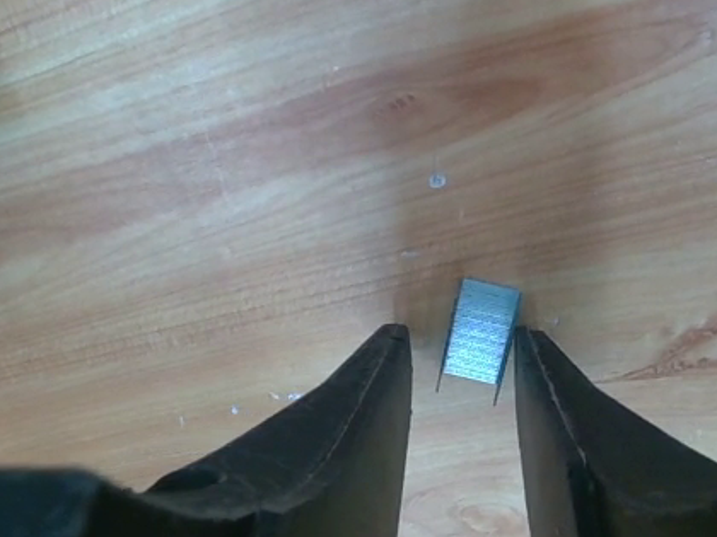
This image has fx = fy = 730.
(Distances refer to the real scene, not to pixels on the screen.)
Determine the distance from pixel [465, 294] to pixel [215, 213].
roughly 2.1 inches
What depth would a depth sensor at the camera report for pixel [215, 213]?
roughly 6.0 inches
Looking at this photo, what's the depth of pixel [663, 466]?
roughly 2.9 inches
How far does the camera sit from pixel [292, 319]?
roughly 6.3 inches
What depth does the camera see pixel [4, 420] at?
roughly 7.7 inches
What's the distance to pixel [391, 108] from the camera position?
roughly 5.2 inches
